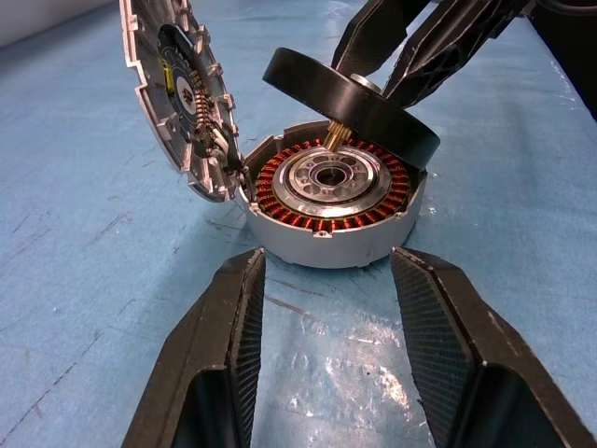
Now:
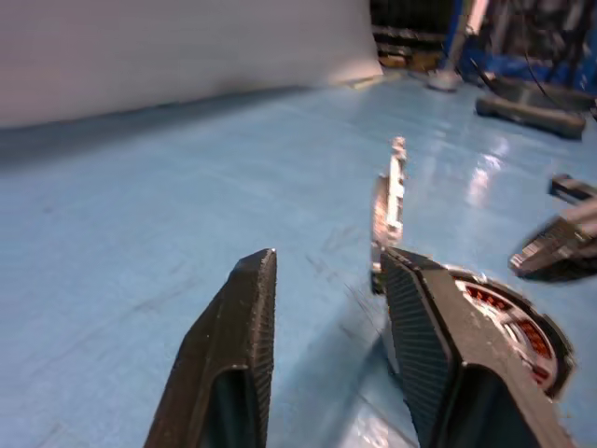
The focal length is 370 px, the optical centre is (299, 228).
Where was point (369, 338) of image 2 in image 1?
[239, 223]
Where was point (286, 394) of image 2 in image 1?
[152, 305]
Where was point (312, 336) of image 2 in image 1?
[177, 241]
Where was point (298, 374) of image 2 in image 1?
[163, 282]
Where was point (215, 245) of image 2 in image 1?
[64, 185]
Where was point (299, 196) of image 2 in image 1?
hidden
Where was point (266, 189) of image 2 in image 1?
[120, 108]
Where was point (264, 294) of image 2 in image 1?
on the gripper
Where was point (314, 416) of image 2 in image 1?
hidden
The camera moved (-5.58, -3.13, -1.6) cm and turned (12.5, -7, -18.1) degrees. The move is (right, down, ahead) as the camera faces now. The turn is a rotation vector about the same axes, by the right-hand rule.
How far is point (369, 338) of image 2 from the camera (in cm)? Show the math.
In image 1: (239, 223)
Lens distortion: small
Without the rotation = (239, 223) rotated by (-12.5, 7, 18.1) degrees = (275, 292)
Shift in x = 275 − 369 = -94 px
Pixels from centre = 275 − 299 = -24 px
Depth = (focal length × move right − pixels from centre × move ahead) ÷ shift = (370 × (-5.58) − (-24) × (-1.6)) ÷ (-94) = (-2064.6 − 38.4) ÷ (-94) = -2103 ÷ (-94) = 22.4 cm
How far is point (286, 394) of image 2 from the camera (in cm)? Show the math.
In image 1: (152, 305)
Lens distortion: small
Without the rotation = (152, 305) rotated by (-12.5, 7, 18.1) degrees = (166, 343)
Shift in x = 166 − 286 = -120 px
Pixels from centre = 166 − 299 = -133 px
Depth = (focal length × move right − pixels from centre × move ahead) ÷ shift = (370 × (-5.58) − (-133) × (-1.6)) ÷ (-120) = (-2064.6 − 212.8) ÷ (-120) = -2277.4 ÷ (-120) = 19.0 cm
